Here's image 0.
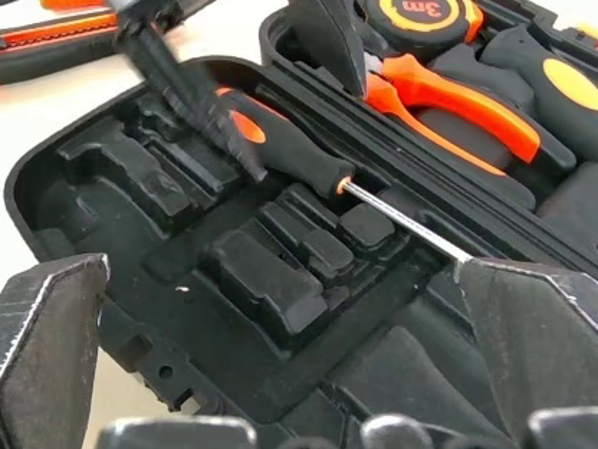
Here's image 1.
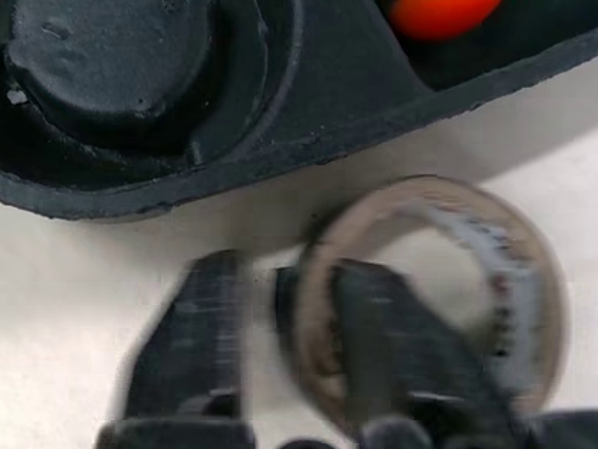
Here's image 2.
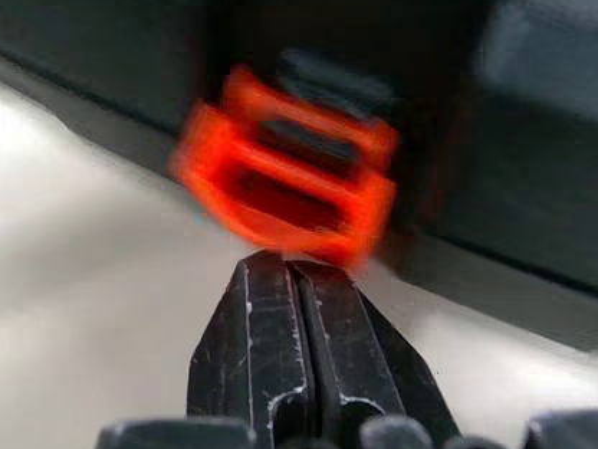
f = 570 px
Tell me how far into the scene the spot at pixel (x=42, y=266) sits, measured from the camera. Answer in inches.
4.4 inches.

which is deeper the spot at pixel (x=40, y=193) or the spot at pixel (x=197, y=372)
The spot at pixel (x=40, y=193).

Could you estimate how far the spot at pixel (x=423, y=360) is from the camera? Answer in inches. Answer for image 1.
3.1 inches.

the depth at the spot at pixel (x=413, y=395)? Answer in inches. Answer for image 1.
2.8 inches.

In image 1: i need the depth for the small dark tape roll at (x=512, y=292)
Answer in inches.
4.6 inches.

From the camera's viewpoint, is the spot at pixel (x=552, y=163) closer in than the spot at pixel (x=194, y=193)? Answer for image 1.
Nope.

